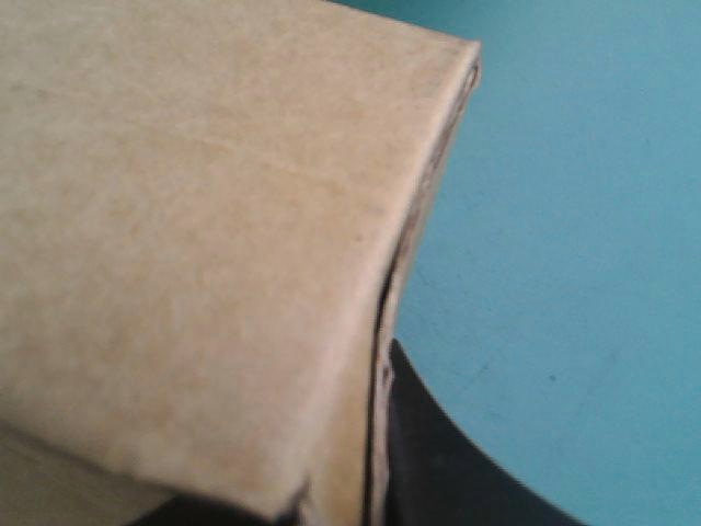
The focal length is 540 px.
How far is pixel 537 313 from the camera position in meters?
0.309

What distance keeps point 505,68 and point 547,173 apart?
80 mm

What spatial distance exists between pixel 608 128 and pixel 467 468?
1.095 feet

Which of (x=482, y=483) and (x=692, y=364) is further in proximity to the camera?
(x=692, y=364)

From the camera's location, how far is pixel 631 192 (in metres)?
0.338

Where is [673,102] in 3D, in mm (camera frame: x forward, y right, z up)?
(361, 214, 89)

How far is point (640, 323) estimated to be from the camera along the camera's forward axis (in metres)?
0.311

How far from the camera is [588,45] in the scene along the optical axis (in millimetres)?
374

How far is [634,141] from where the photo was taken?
13.78 inches

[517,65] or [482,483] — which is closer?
[482,483]

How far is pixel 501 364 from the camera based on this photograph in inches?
11.76

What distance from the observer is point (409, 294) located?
30.9 cm

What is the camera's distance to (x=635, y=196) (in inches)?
13.27

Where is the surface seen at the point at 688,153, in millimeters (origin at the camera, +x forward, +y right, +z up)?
(349, 217, 53)

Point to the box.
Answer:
(198,219)

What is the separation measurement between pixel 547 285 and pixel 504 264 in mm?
27

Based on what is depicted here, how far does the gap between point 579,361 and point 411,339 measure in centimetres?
9.4
